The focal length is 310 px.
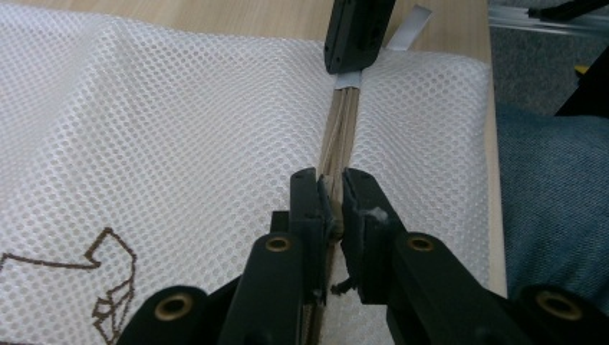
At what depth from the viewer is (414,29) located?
6.99 inches

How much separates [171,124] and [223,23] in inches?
3.02

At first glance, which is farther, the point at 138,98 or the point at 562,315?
the point at 138,98

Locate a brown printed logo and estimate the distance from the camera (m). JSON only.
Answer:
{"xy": [109, 295], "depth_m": 0.131}

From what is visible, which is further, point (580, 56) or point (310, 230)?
point (580, 56)

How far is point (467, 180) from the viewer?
0.14 m

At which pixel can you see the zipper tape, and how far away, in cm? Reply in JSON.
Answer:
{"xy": [342, 122], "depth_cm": 15.6}

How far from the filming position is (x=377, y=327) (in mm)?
97

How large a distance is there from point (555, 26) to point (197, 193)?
1.58 m

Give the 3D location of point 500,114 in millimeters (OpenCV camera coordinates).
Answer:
(138, -41, 218)

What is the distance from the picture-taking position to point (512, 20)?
1.22m

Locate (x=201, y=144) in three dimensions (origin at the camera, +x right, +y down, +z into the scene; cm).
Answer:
(-5.2, -1.4, 15.8)

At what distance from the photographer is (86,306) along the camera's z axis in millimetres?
129

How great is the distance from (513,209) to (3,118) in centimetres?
29.0

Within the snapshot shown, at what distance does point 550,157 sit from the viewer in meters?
0.18

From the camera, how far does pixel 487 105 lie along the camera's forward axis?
0.16 m

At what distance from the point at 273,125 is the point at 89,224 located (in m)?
0.10

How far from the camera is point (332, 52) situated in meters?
0.16

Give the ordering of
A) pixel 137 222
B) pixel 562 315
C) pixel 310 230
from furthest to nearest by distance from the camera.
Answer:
pixel 137 222, pixel 310 230, pixel 562 315

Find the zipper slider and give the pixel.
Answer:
(336, 220)
